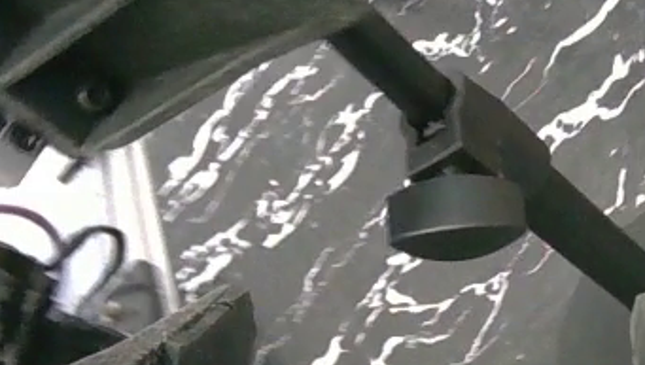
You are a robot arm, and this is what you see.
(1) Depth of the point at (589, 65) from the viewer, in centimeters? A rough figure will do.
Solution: 36 cm.
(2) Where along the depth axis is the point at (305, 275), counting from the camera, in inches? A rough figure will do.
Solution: 18 in.
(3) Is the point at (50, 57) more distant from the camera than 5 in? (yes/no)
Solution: Yes.
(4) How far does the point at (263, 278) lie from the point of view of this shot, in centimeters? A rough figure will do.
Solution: 47 cm.
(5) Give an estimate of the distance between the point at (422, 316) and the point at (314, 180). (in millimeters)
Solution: 143 mm.
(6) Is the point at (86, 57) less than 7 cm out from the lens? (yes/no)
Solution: No.
